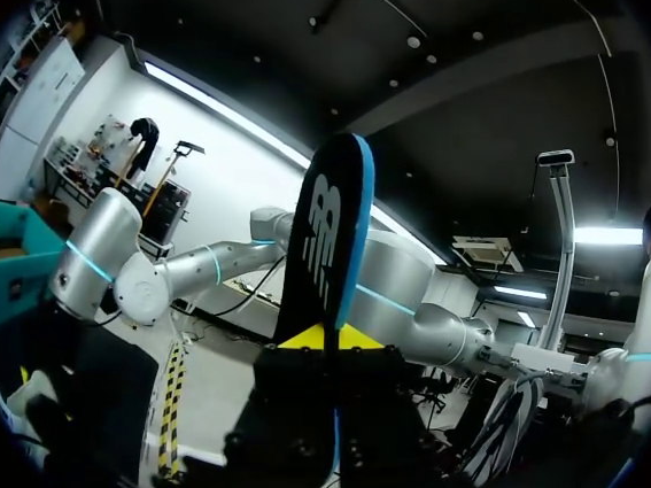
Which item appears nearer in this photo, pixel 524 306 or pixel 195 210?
pixel 195 210

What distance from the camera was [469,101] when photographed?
5.683 feet

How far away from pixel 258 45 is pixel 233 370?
3715 mm

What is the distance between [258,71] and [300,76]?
628 millimetres

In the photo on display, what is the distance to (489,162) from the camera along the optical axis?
2.258 meters

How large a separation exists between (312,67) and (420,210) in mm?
2754

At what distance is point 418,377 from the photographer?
11.803 feet

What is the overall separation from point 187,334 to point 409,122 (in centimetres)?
349.2

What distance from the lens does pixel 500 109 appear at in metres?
1.568

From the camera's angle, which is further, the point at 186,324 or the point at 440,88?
the point at 186,324

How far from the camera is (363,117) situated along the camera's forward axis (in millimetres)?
2338

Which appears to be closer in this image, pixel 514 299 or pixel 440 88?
pixel 440 88

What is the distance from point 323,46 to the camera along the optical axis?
1920 millimetres

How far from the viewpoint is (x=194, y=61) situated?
2.157 metres

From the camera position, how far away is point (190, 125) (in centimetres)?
257.8

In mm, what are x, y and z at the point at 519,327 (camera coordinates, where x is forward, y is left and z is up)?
(4751, -5291, -2385)

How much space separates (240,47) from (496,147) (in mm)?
3392

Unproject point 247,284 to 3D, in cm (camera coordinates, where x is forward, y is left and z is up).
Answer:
(280.6, 94.7, -49.1)

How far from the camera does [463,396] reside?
389.3cm

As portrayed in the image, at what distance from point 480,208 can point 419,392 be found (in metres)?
3.178

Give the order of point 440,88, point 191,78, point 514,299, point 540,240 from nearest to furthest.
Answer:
point 440,88, point 191,78, point 540,240, point 514,299

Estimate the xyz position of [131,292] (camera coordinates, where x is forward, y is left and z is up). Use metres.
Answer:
(0.258, 0.278, -0.072)

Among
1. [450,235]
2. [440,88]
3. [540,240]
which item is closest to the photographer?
[440,88]
